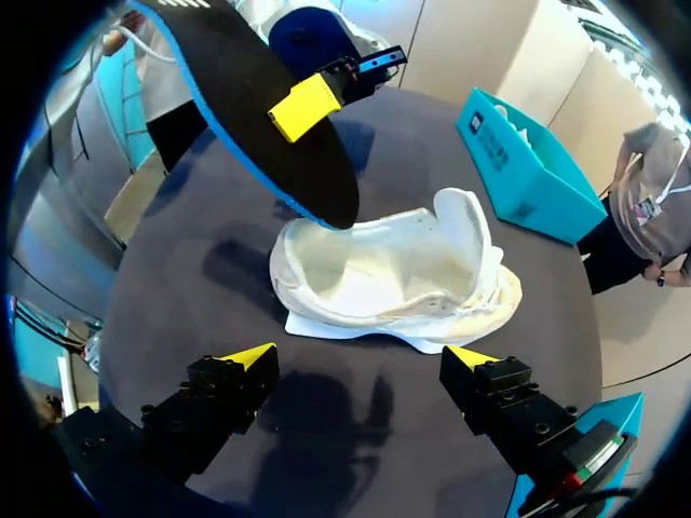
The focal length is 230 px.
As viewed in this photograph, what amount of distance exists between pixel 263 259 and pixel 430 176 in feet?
1.028

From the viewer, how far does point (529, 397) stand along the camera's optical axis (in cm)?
5.2

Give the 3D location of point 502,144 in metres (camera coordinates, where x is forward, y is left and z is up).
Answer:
(0.333, -0.277, 0.237)

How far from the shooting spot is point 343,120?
1.420ft

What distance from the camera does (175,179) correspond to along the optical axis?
297 millimetres

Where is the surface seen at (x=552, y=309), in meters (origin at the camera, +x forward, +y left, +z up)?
(0.296, -0.345, -0.079)

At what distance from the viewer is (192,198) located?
0.932 feet

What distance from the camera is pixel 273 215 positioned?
0.290 meters

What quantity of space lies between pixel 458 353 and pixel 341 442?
18.1 cm

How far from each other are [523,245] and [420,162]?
0.253 m

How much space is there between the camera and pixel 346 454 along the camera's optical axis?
175 mm

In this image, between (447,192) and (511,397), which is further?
(447,192)

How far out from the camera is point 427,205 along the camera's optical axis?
34.2 centimetres

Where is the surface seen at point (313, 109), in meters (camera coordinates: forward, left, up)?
(0.098, 0.025, 0.083)

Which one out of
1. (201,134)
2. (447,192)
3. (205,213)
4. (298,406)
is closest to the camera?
(447,192)

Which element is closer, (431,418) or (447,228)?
(447,228)

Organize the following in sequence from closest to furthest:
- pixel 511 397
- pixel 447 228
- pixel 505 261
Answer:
pixel 511 397, pixel 447 228, pixel 505 261

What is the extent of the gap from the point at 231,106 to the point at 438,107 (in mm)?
752

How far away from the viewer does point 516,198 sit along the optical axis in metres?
0.313

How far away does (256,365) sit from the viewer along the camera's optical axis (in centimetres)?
7.9

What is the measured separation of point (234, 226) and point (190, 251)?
0.074m

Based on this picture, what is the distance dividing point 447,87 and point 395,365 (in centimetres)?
183.4

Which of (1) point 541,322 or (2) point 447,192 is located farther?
(1) point 541,322
